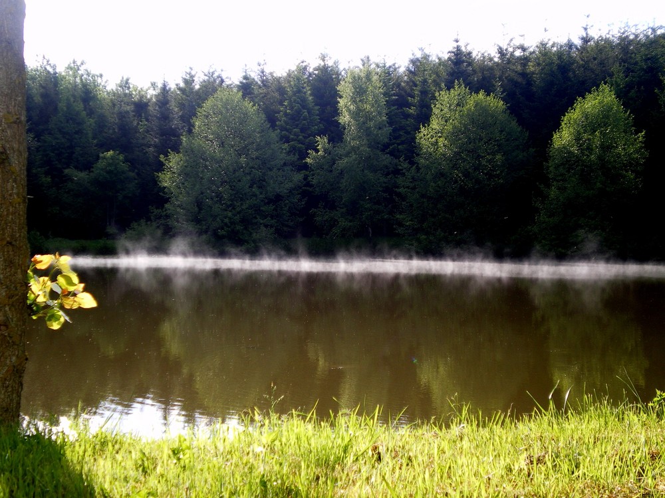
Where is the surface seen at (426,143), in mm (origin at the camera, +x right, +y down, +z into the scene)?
(4969, -5601, 30984)

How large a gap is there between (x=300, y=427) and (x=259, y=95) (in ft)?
124

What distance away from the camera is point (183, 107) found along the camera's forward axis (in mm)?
39469

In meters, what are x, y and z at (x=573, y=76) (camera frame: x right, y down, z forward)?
(13.76, -9.89, 33.50)

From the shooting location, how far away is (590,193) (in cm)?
2647

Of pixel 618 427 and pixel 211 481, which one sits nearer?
pixel 211 481

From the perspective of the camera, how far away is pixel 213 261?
1158 inches

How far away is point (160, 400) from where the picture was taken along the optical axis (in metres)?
5.51

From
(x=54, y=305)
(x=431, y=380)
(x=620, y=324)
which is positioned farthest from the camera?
(x=620, y=324)

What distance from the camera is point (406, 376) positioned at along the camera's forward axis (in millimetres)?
6555

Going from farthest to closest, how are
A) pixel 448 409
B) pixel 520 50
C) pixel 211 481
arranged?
pixel 520 50
pixel 448 409
pixel 211 481

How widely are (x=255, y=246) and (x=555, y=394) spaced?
1029 inches

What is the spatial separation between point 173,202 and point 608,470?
3234cm

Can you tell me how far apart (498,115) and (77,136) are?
2490 cm

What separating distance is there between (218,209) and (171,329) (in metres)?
22.7

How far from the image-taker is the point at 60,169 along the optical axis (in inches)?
1409

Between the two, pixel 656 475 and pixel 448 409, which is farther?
pixel 448 409

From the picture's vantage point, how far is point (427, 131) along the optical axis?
31.5m

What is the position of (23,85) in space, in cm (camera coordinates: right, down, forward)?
(-160, -85, 304)

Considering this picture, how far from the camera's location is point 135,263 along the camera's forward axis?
1058 inches

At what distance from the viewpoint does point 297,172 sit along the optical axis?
117 feet

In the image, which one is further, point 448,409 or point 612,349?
point 612,349

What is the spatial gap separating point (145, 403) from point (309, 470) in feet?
10.7
